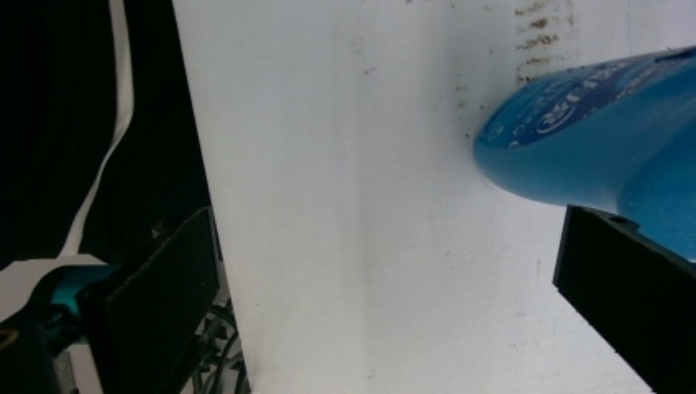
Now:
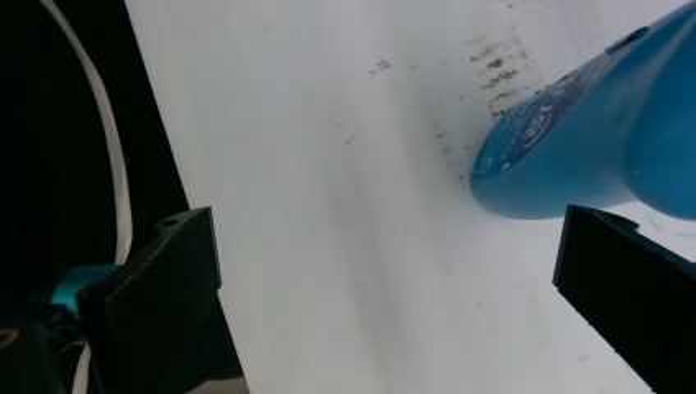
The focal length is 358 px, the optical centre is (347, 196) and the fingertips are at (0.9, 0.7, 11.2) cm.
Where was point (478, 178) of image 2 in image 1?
[483, 142]
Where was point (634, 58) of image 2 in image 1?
[679, 82]
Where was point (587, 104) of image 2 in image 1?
[614, 112]
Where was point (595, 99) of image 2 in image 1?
[623, 111]
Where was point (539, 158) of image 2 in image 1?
[549, 150]
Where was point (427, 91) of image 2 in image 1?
[460, 37]
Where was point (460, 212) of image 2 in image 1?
[456, 168]
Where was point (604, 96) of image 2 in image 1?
[634, 112]
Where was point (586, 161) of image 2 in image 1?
[591, 170]
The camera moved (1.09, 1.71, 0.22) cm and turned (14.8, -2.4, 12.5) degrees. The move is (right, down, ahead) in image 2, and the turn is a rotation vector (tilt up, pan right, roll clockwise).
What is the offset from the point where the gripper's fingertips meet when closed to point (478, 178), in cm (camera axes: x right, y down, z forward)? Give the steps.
Same point in image 1: (483, 142)
Lens distortion: small
Without the rotation = (483, 142) rotated by (-14.8, 2.4, -12.5) degrees = (493, 204)
Disparity in y = 204 - 178 = 26 px
Pixels from centre = 204 - 196 = 8 px
Depth = (focal length * move down - pixels from centre * move ahead) / disparity = (358 * 1.71 - 8 * 0.22) / 26 = (612.18 - 1.76) / 26 = 610.42 / 26 = 23.5 cm
Right of the camera = (x - centre x) * depth / focal length = (478 - 347) * 23.5 / 358 = 8.6 cm
Down from the camera = (y - centre y) * depth / focal length = (178 - 196) * 23.5 / 358 = -1.2 cm
From the fingertips = (right, down, depth) - fingertips = (8.6, -1.2, 23.5) - (0.9, 0.7, 11.2) = (7.7, -1.9, 12.3) cm
Is that point where the fingertips would close? no
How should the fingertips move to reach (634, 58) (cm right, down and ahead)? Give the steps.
Same point in image 1: (679, 82)
Lens distortion: small
Without the rotation = (679, 82) rotated by (-14.8, 2.4, -12.5) degrees = (661, 108)
Disparity in y = 108 - 58 = 50 px
Pixels from centre = 108 - 196 = -88 px
Depth = (focal length * move down - pixels from centre * move ahead) / disparity = (358 * 1.71 - (-88) * 0.22) / 50 = (612.18 - (-19.36)) / 50 = 631.54 / 50 = 12.6 cm
Right of the camera = (x - centre x) * depth / focal length = (634 - 347) * 12.6 / 358 = 10.1 cm
Down from the camera = (y - centre y) * depth / focal length = (58 - 196) * 12.6 / 358 = -4.9 cm
From the fingertips = (right, down, depth) - fingertips = (10.1, -4.9, 12.6) - (0.9, 0.7, 11.2) = (9.2, -5.6, 1.4) cm
Is that point where the fingertips would close? no
